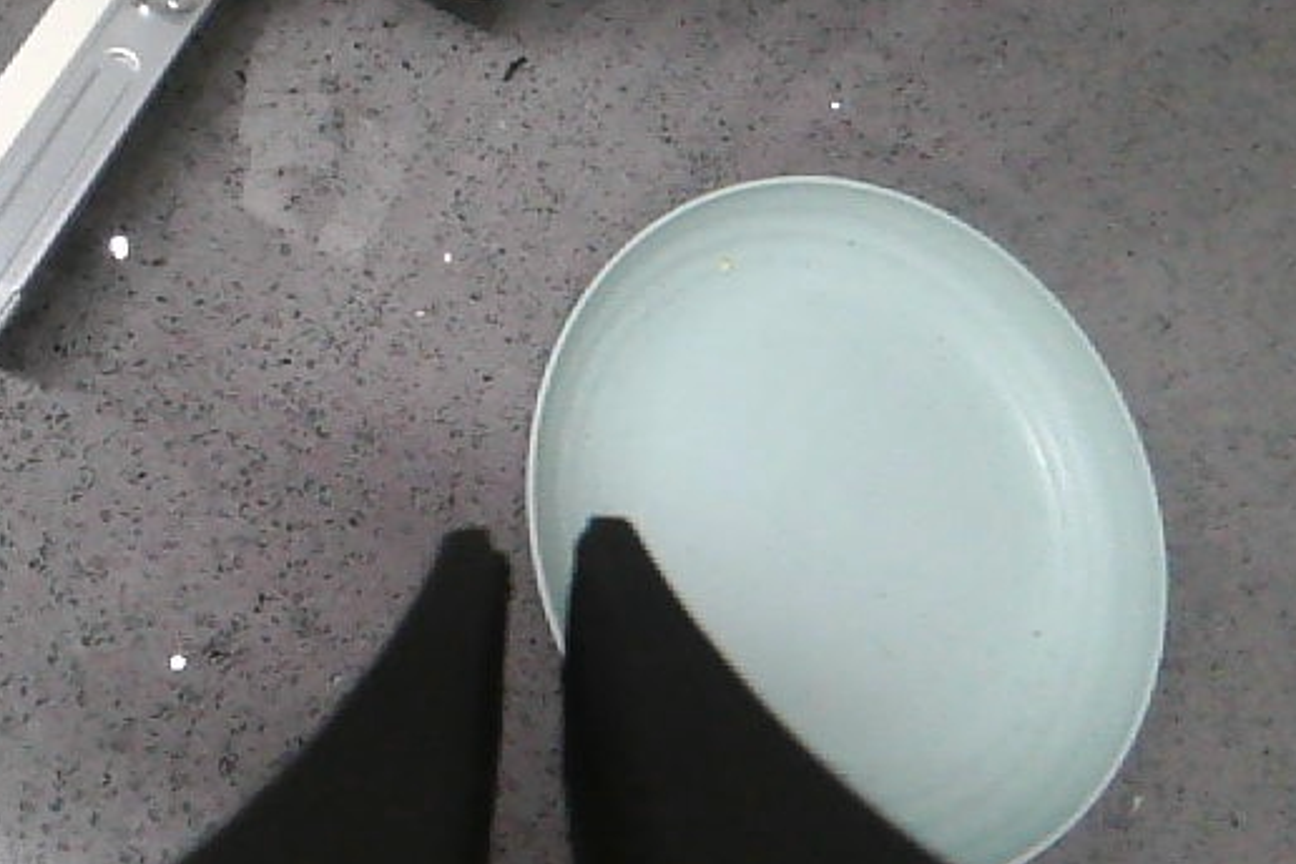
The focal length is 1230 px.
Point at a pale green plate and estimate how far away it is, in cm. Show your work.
Pixel: (860, 435)
Edge pixels: (569, 324), (1157, 657)
Size in pixels = sqrt((1157 - 569)^2 + (657 - 324)^2) = 676 px
Actual size ≈ 19.9 cm
Distance = focal length * actual size / size in pixels = 1230 * 19.9 / 676 = 36.2 cm
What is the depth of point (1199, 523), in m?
0.416
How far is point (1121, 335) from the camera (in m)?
0.432
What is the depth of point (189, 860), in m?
0.066
